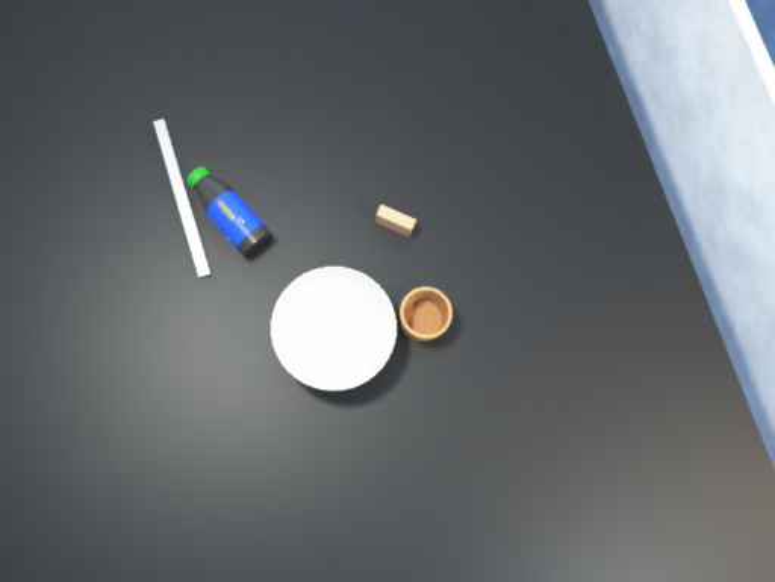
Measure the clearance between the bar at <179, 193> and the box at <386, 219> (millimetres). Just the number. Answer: 228
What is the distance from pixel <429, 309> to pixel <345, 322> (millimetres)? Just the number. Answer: 111
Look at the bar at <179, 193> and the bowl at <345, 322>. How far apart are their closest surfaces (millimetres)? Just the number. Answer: 115
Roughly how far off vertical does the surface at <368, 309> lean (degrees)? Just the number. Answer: 40
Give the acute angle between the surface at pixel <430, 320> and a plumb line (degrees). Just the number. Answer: 89
